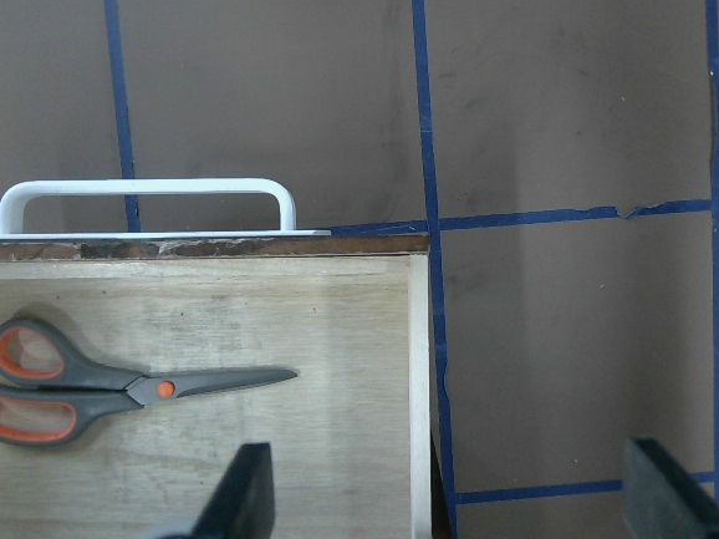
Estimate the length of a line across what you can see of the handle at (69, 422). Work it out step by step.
Real span ≈ 3.1 cm
Edge pixels: (68, 441), (71, 392)
Span in pixels = sqrt((71 - 68)^2 + (441 - 392)^2) = 49 px
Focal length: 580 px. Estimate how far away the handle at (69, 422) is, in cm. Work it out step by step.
Depth = focal length * real span / span in pixels = 580 * 3.1 / 49 = 36.7 cm
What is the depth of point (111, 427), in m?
0.361
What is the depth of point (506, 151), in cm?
47.5
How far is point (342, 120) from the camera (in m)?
0.469
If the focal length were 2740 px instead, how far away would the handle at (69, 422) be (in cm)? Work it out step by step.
Depth = focal length * real span / span in pixels = 2740 * 3.1 / 49 = 173.3 cm
